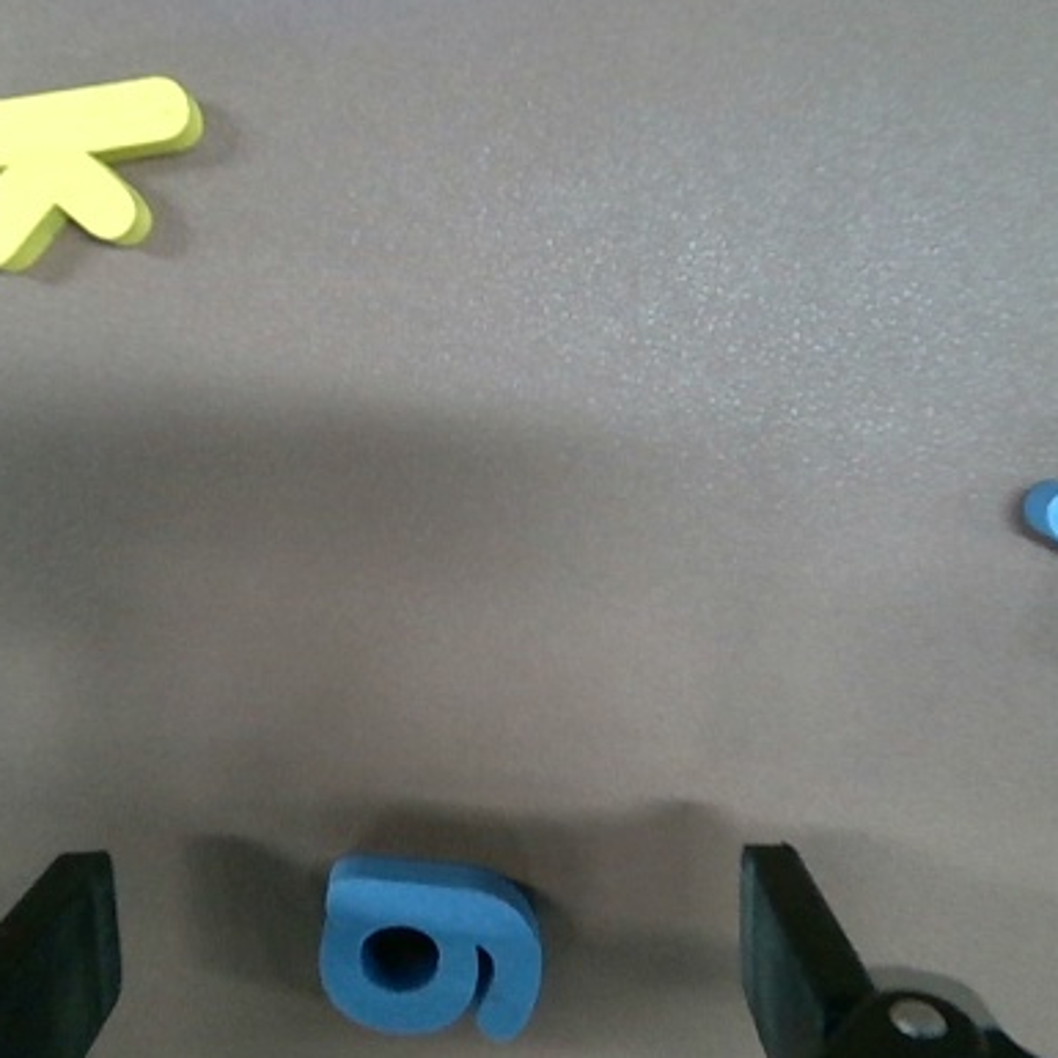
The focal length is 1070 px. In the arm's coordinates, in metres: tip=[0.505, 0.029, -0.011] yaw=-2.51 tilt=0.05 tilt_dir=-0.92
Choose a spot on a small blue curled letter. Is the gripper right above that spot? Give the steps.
Small blue curled letter: at (430, 943)
Going straight down, the gripper lands at: (430, 867)
Gap right in the picture ≈ 0.000 m
Gap up in the picture ≈ -0.011 m
Picture right, in the arm's axes = (cos(yaw), sin(yaw)) = (cos(-2.51), sin(-2.51)) = (-0.807, -0.590)
Picture up, in the arm's axes = (-sin(yaw), cos(yaw)) = (0.590, -0.807)
Move = gap right · picture right + gap up · picture up = 0.000 · (-0.807, -0.590) + (-0.011) · (0.590, -0.807) = (-0.006, 0.009) m
Target = tip + move = (0.505, 0.029) + (-0.006, 0.009) = (0.499, 0.038) m
Distance to move = √((-0.006)² + 0.009²) = 0.011 m
Lined up (within 0.02 m)? 0.011 < 0.02, so yes
